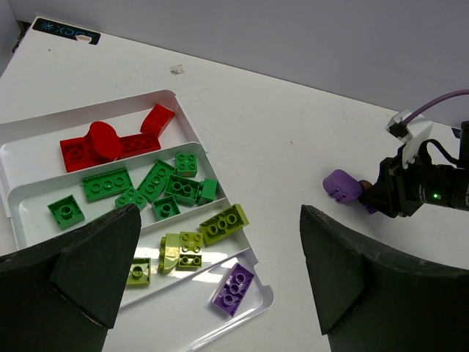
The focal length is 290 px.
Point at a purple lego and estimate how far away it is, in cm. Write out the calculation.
Location: (229, 298)
Edges: (222, 309), (245, 268)
Span in pixels = √((245 − 222)² + (309 − 268)²) = 47 px
Physical span ≈ 6.2 cm
Distance from the camera = focal length × physical span / span in pixels = 290 × 6.2 / 47 = 38.3 cm
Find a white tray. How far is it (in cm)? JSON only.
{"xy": [34, 179], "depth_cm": 39.4}
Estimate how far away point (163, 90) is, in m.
0.473
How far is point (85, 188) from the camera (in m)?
0.397
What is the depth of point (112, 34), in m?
0.560
